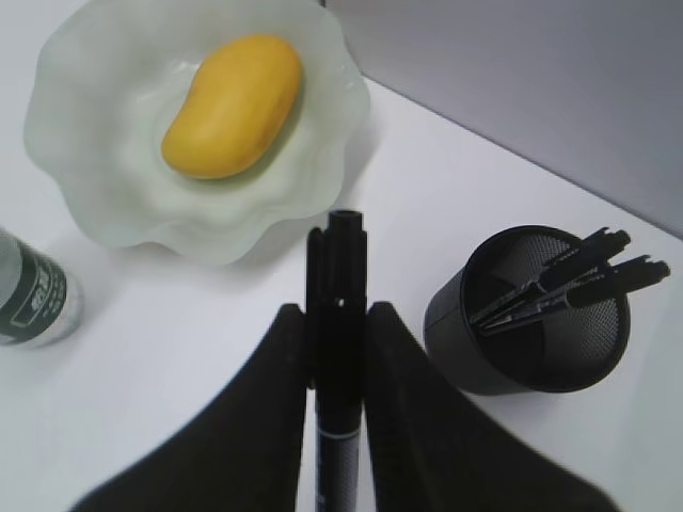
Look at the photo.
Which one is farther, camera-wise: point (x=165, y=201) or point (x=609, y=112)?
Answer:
point (x=165, y=201)
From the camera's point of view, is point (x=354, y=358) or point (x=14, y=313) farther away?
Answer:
point (x=14, y=313)
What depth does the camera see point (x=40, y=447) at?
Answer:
around 32 centimetres
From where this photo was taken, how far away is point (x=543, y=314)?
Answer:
around 28 centimetres
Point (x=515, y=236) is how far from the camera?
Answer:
around 28 centimetres
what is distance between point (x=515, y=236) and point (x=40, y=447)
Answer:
around 30 centimetres
